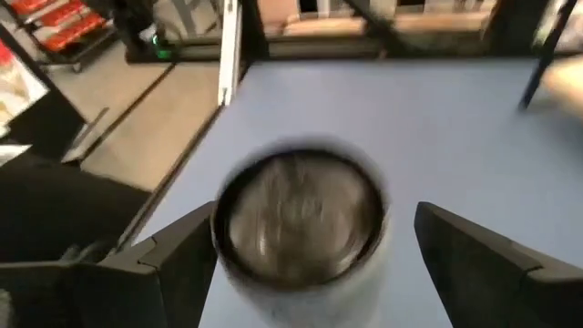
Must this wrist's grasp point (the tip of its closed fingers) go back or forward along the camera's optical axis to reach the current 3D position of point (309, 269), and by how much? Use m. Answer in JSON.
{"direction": "back", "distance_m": 0.032}

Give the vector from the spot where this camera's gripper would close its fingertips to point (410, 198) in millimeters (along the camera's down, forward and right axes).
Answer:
(10, 148, 89)

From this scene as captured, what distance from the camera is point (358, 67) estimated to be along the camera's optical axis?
0.418 metres

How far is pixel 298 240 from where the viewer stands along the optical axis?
3.25 inches

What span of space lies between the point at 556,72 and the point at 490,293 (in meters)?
0.308

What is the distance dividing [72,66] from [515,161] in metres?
3.350

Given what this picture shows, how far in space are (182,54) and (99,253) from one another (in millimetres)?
388

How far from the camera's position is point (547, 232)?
0.216 meters

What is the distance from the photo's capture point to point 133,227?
29.0 centimetres

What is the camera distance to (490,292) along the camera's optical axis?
0.231 feet

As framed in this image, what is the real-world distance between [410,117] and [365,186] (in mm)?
266

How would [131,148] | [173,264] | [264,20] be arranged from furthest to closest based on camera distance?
[131,148] > [264,20] > [173,264]

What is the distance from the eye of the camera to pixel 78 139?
1.903 meters

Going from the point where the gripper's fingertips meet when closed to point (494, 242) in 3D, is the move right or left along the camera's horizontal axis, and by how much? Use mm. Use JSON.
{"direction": "right", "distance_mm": 39}

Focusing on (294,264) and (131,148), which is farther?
(131,148)

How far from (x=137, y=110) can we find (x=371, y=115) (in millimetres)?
2109

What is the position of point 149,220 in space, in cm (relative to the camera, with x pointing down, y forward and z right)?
(5.4, 29.4, -14.7)

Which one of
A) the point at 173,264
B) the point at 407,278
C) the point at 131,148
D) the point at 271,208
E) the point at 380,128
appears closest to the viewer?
the point at 173,264

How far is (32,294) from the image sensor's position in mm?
36

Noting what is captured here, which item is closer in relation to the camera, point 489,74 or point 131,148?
point 489,74

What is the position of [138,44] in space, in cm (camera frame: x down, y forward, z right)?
(-22.0, 52.7, -28.6)

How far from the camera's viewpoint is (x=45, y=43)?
7.596ft

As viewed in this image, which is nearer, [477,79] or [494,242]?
[494,242]

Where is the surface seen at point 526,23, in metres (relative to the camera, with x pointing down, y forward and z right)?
(-0.172, 0.351, 0.276)

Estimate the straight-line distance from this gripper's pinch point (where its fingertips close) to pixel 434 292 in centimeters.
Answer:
14.3

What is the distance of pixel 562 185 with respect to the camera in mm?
240

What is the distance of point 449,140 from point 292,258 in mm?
270
